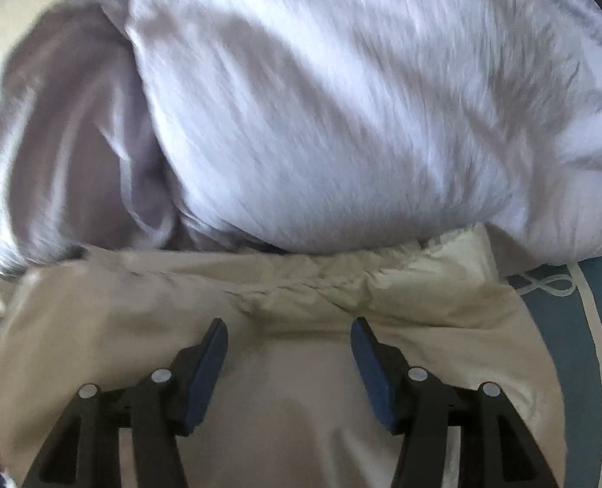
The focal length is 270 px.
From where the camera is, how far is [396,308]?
13.7 centimetres

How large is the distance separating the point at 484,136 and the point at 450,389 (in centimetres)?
9.9

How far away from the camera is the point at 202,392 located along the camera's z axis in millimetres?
72

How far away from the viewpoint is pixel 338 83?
8.9 centimetres

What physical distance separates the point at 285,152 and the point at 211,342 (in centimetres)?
8.6

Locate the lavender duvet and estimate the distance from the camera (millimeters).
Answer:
(356, 107), 93 millimeters

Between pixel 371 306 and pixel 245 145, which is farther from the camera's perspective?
pixel 371 306

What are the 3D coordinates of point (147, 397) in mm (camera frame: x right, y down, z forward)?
(-43, 43, 56)

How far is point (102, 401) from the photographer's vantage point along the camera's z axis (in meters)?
0.051

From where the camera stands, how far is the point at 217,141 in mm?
119

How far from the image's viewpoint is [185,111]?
111 millimetres

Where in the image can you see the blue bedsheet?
[585, 366]

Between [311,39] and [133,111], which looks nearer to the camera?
[311,39]

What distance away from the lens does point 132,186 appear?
0.557 feet

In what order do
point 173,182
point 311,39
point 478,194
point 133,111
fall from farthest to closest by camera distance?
1. point 173,182
2. point 133,111
3. point 478,194
4. point 311,39

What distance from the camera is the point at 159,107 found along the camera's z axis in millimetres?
116

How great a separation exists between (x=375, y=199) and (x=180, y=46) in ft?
0.394

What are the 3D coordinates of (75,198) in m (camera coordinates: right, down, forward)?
(-0.182, -0.041, 0.154)

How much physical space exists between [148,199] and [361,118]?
16.7 cm
